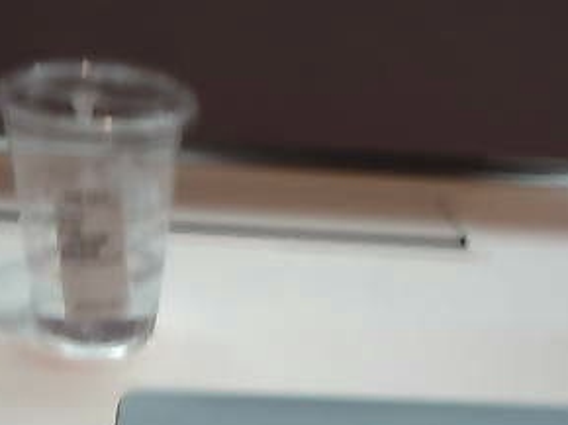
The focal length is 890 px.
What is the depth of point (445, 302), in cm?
53.3
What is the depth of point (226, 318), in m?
0.496
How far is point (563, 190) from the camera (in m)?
0.725
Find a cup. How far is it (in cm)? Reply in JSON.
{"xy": [94, 128], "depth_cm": 38.5}
